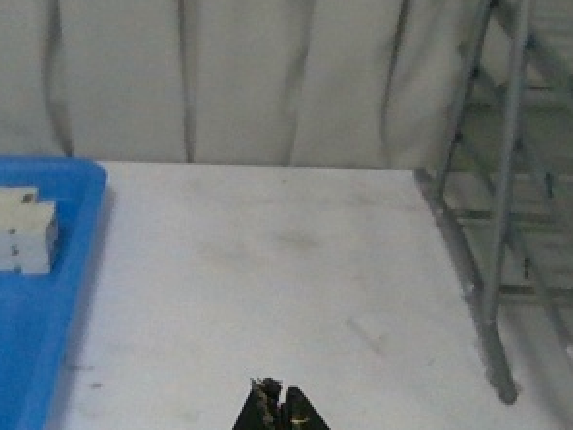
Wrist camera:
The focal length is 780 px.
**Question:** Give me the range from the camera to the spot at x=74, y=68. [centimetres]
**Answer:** It's roughly 62 centimetres from the lens.

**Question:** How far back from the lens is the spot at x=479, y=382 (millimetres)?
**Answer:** Its depth is about 485 millimetres.

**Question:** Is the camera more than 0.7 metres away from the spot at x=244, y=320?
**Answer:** nope

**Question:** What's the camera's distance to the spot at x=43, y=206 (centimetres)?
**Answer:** That's 54 centimetres.

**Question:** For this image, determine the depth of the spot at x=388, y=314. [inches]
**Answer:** Around 21 inches.

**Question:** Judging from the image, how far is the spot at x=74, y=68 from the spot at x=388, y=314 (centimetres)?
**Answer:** Estimated: 31 centimetres.

